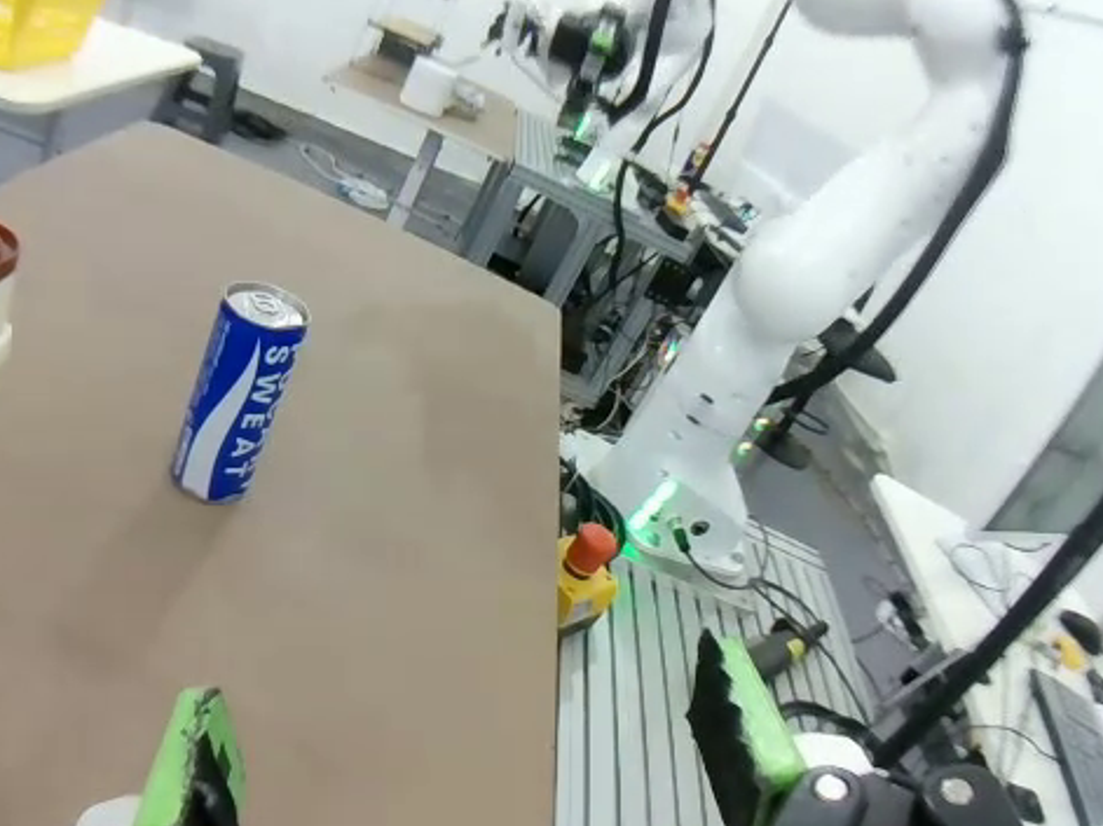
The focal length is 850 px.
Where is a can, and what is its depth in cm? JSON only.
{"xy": [237, 394], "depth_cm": 48.3}
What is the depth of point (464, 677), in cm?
49.7
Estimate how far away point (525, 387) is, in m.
0.836
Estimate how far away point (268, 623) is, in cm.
46.6
